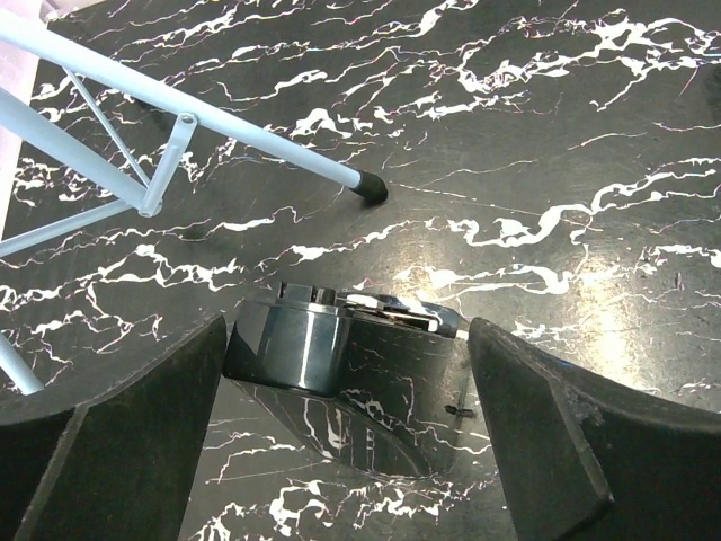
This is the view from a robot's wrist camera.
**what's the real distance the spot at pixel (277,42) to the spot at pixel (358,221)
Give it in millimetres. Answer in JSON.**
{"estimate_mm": 225}

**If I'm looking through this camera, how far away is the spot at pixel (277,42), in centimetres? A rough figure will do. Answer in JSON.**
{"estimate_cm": 44}

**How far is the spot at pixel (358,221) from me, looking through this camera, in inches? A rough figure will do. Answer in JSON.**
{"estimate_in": 14}

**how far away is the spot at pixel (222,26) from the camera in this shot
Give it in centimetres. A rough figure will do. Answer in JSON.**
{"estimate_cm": 47}

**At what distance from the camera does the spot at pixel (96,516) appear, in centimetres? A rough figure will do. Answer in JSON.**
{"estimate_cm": 8}

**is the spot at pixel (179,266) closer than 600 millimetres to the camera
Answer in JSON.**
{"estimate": true}

